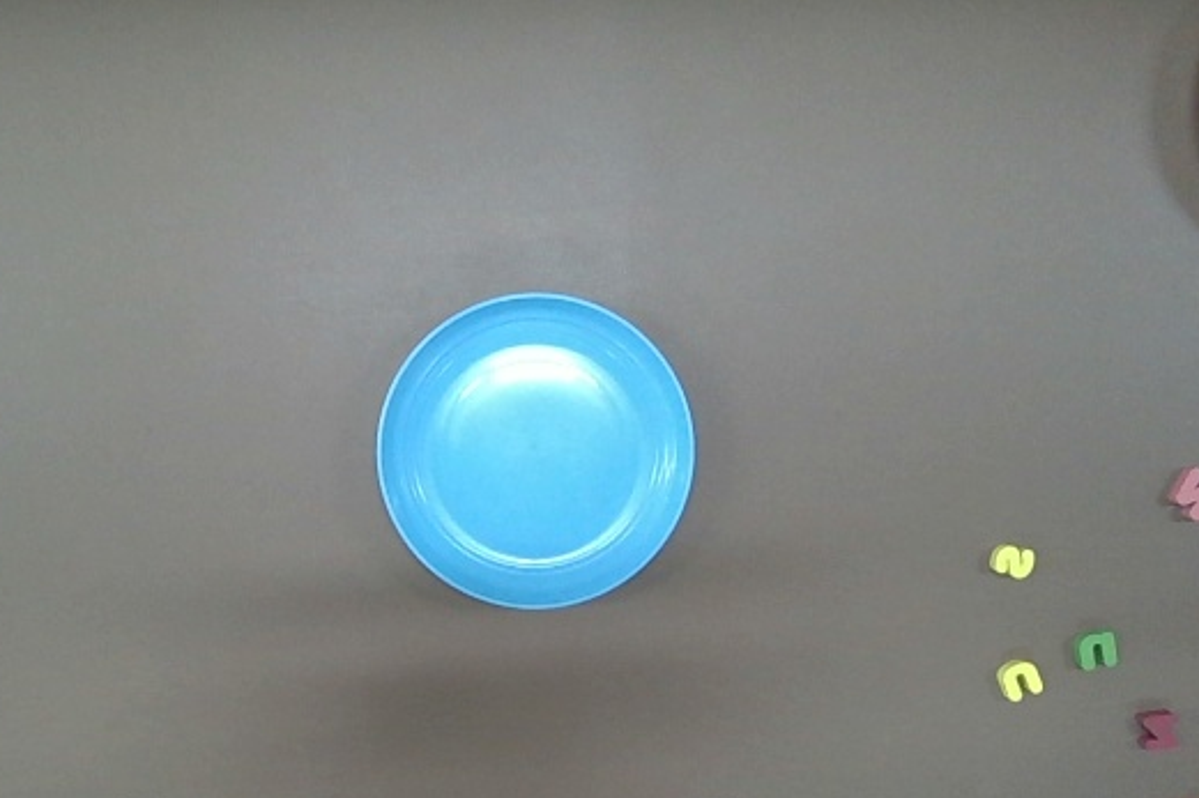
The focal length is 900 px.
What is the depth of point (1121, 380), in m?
0.57
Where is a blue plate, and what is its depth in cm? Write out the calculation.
Location: (535, 424)
Edge pixels: (424, 341), (645, 562)
Size in pixels = √((645 − 424)² + (562 − 341)²) = 313 px
True size ≈ 19.7 cm
Distance from the camera = focal length × true size ÷ size in pixels = 900 × 19.7 ÷ 313 = 56.6 cm
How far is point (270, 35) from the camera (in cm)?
55.4
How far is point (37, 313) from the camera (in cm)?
57.6
